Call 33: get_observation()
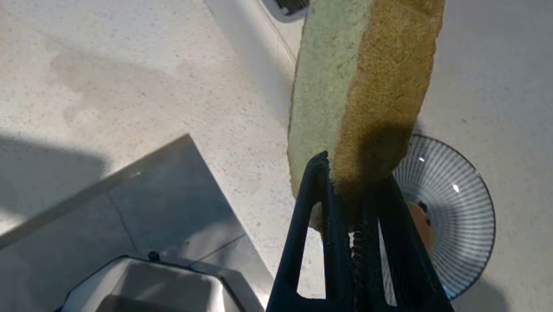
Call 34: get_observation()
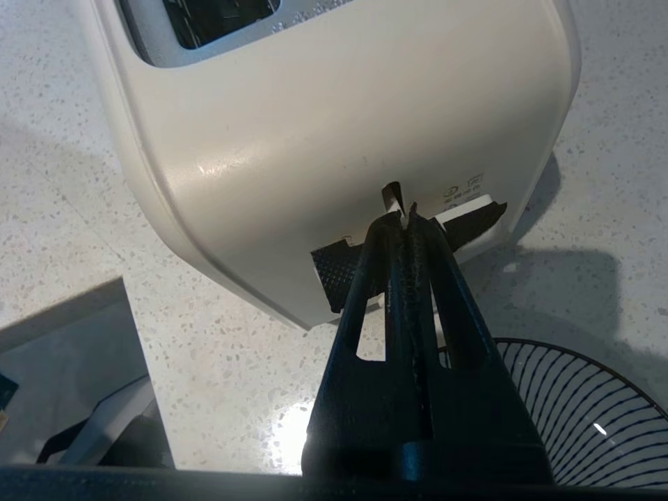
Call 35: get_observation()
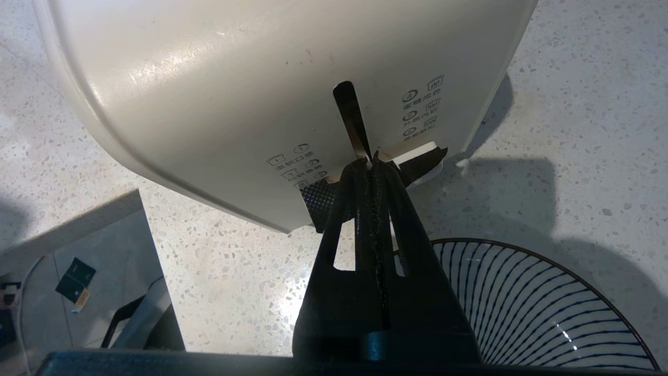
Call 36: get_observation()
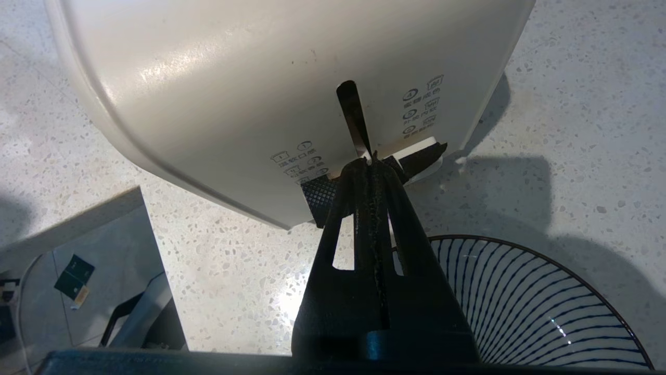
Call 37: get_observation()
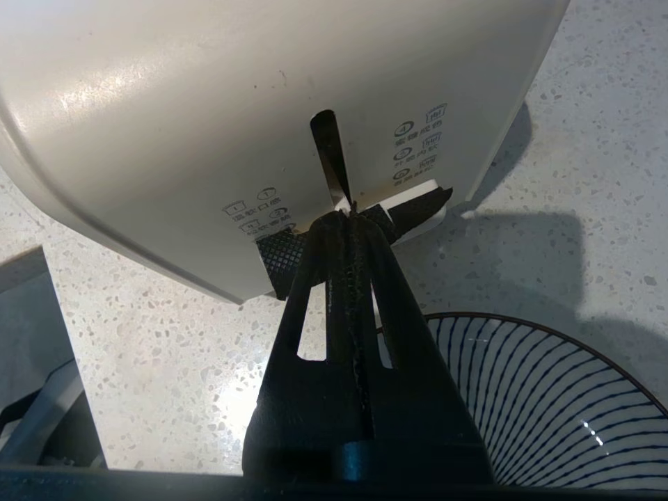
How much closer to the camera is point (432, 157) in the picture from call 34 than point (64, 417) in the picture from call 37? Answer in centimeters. 78.3 centimetres.
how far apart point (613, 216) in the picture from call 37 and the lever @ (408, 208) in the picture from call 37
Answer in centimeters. 14.1 centimetres.
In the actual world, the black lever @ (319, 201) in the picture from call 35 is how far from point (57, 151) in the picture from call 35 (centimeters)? 26.2 centimetres.
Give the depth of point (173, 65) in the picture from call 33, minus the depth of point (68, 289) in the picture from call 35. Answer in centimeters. -61.1 centimetres.
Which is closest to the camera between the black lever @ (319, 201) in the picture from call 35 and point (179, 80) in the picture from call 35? Point (179, 80) in the picture from call 35.
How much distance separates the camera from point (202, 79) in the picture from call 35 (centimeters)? 7.5 centimetres.
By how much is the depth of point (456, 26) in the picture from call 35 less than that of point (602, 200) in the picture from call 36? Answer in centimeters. 12.6 centimetres.
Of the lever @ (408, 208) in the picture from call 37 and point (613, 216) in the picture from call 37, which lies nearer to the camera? The lever @ (408, 208) in the picture from call 37.
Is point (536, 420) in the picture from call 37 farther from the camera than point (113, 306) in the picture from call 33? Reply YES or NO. NO.
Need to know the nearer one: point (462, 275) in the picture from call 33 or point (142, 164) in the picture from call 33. Point (462, 275) in the picture from call 33.
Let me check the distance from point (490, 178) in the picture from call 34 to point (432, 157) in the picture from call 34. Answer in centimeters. 2.9 centimetres.
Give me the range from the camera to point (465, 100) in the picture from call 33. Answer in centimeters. 51.6 centimetres.
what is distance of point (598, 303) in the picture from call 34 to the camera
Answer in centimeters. 23.8 centimetres.
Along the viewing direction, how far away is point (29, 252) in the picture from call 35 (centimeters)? 27.5 centimetres.
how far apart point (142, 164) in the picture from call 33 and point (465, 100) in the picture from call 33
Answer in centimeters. 37.0 centimetres.
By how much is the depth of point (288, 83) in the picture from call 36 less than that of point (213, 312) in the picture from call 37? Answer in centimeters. 15.0 centimetres.
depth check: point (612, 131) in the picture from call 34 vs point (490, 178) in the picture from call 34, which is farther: Point (612, 131) in the picture from call 34.
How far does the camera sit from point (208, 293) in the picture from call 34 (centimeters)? 27.7 centimetres.
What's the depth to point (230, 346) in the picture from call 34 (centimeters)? 26.6 centimetres.
